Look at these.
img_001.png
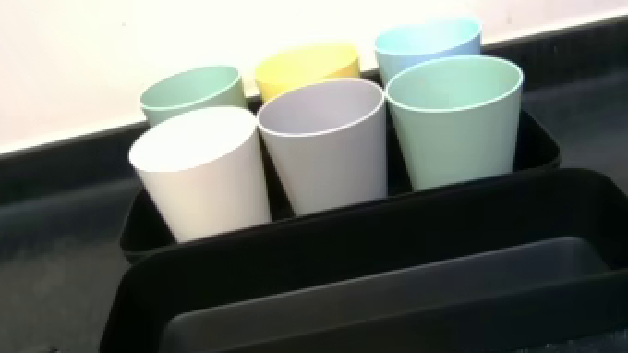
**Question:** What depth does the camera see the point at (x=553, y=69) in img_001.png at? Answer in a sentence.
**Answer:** The depth of the point at (x=553, y=69) in img_001.png is 22.1 inches.

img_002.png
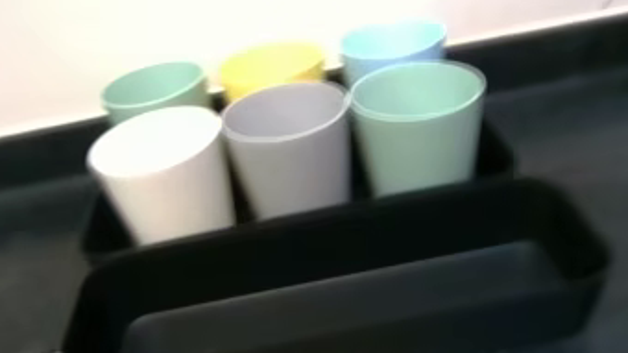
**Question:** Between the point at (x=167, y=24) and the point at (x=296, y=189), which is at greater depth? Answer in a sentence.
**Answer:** Comparing how far the point at (x=167, y=24) and the point at (x=296, y=189) are from the camera, the farther is the point at (x=167, y=24).

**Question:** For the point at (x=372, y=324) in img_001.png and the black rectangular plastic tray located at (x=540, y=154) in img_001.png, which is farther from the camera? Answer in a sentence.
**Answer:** From the camera's viewpoint, the farther of the point at (x=372, y=324) in img_001.png and the black rectangular plastic tray located at (x=540, y=154) in img_001.png is the black rectangular plastic tray located at (x=540, y=154) in img_001.png.

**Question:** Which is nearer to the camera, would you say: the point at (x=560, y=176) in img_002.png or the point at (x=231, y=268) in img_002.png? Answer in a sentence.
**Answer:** Between the point at (x=560, y=176) in img_002.png and the point at (x=231, y=268) in img_002.png, the one closer to the camera is the point at (x=231, y=268) in img_002.png.

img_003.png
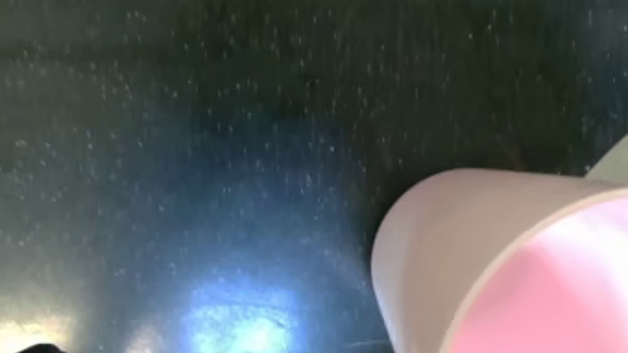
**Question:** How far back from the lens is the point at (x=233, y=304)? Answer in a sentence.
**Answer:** The estimated depth of the point at (x=233, y=304) from the camera is 7.2 inches.

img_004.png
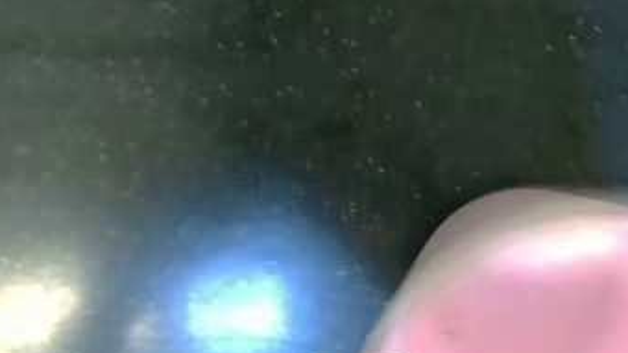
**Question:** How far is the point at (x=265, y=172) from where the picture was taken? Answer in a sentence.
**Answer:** Measured from the camera, the point at (x=265, y=172) is 6.0 inches away.

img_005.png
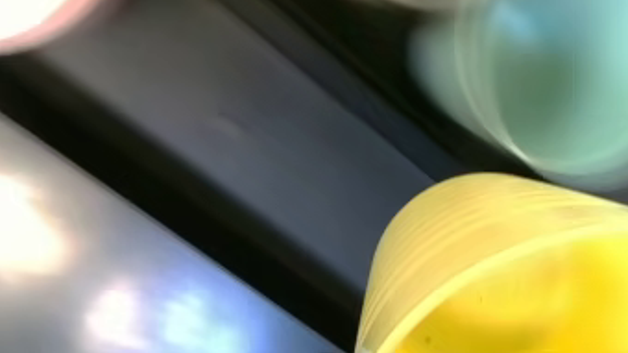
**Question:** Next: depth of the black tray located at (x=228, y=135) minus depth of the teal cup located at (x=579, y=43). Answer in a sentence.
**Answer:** Along the optical axis, the black tray located at (x=228, y=135) is offset behind the teal cup located at (x=579, y=43) by 1.5 inches.

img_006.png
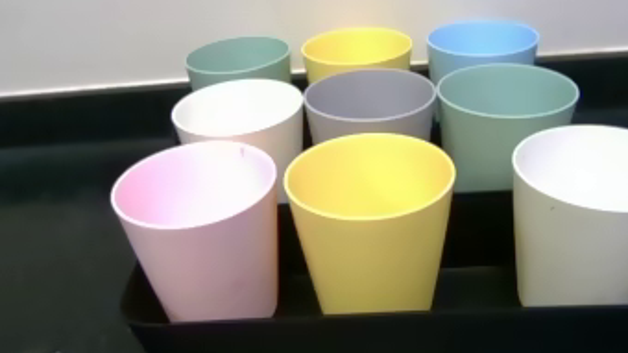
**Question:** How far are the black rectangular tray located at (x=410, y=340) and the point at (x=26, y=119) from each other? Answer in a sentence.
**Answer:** distance from the black rectangular tray located at (x=410, y=340) to the point at (x=26, y=119) is roughly 17.6 inches

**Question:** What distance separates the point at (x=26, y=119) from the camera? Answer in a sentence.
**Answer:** Along the camera's viewing axis, the point at (x=26, y=119) is 22.5 inches out.

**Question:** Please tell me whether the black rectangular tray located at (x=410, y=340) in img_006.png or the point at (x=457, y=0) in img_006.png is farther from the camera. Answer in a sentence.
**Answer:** Of the black rectangular tray located at (x=410, y=340) in img_006.png and the point at (x=457, y=0) in img_006.png, the one sitting further away is the point at (x=457, y=0) in img_006.png.

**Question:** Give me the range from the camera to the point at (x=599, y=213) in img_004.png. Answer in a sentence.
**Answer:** As far as I can tell, the point at (x=599, y=213) in img_004.png is 6.8 inches from the camera.

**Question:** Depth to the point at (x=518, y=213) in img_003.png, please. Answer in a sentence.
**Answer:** The z-distance from the camera to the point at (x=518, y=213) in img_003.png is 4.8 inches.

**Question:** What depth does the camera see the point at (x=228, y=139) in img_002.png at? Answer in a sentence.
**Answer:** The point at (x=228, y=139) in img_002.png appears at a camera distance of 15.0 inches.

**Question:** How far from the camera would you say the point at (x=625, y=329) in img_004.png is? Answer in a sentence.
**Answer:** The scene depth at the point at (x=625, y=329) in img_004.png is 6.3 inches.

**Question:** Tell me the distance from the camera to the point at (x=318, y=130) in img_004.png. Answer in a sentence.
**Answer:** The z-distance from the camera to the point at (x=318, y=130) in img_004.png is 6.0 inches.

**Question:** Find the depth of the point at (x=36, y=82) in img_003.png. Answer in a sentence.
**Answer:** The depth of the point at (x=36, y=82) in img_003.png is 6.4 inches.

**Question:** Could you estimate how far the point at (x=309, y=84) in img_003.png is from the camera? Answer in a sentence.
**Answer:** The point at (x=309, y=84) in img_003.png sits 7.0 inches from the camera.

